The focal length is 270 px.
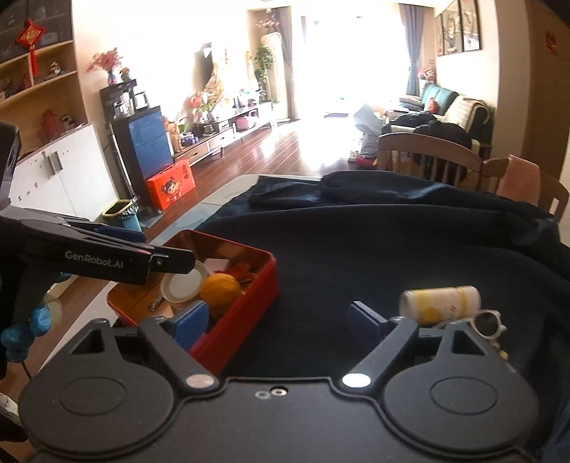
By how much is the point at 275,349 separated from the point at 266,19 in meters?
5.13

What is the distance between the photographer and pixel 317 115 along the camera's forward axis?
14.115ft

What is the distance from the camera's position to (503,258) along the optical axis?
13.29 inches

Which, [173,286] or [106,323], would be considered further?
[173,286]

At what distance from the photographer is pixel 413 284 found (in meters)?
0.35

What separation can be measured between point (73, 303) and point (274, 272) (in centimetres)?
175.1

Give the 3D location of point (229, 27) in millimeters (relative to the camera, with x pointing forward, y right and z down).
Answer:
(2960, -750, -3248)

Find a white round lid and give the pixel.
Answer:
(181, 285)

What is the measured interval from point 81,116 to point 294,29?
3.90 m

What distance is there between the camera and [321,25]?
349.4 centimetres

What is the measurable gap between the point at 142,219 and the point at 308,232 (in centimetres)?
204.3

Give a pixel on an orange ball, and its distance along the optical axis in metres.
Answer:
(219, 290), 0.315 metres

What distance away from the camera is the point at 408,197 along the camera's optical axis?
1.543ft

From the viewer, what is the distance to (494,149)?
57.03 inches

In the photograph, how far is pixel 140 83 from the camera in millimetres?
2040

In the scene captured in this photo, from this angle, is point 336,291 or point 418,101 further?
point 418,101

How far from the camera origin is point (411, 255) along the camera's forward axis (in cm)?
39.9

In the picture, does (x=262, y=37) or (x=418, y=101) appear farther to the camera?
(x=262, y=37)

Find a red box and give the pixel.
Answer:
(263, 285)

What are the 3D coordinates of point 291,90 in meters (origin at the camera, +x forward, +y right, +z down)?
(4.210, 0.216, -2.756)
